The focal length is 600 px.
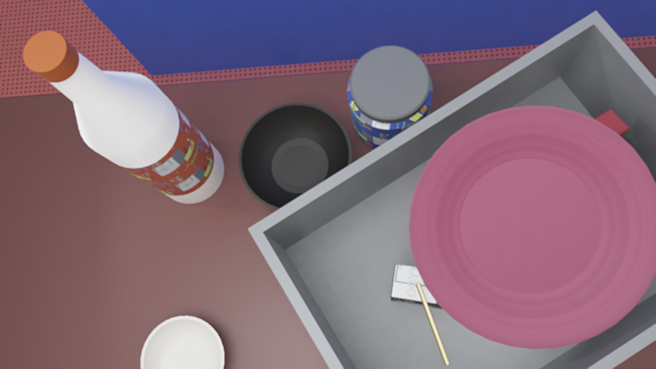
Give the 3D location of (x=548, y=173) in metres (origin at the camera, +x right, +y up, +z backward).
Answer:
(0.194, 0.010, -0.524)

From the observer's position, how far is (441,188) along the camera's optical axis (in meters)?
0.533

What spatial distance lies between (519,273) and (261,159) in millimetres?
299

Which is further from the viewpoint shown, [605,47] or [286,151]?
[286,151]

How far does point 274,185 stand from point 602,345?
0.360 meters

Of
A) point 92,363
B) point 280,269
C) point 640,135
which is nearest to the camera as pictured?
point 280,269

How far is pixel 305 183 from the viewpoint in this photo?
2.175ft

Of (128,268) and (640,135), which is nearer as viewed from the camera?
(640,135)

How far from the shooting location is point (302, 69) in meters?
1.399

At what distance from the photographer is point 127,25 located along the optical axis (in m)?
1.208

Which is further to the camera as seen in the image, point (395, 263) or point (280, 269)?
point (395, 263)

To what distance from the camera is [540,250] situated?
528 millimetres

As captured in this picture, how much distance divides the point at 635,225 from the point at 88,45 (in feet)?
4.416

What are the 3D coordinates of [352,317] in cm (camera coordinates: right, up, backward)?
(2.6, -13.9, -62.3)

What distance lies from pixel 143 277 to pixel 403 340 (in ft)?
0.956

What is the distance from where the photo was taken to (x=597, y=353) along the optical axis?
509mm

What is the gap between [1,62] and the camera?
4.885 feet

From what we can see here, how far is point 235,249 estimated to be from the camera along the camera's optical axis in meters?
0.657

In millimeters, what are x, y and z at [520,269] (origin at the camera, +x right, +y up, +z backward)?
(172, -75, -531)

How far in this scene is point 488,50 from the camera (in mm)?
1363

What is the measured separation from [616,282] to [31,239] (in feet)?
2.013

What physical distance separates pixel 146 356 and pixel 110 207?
0.176 metres

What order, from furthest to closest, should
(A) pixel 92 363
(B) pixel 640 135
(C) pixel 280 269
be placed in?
1. (A) pixel 92 363
2. (B) pixel 640 135
3. (C) pixel 280 269
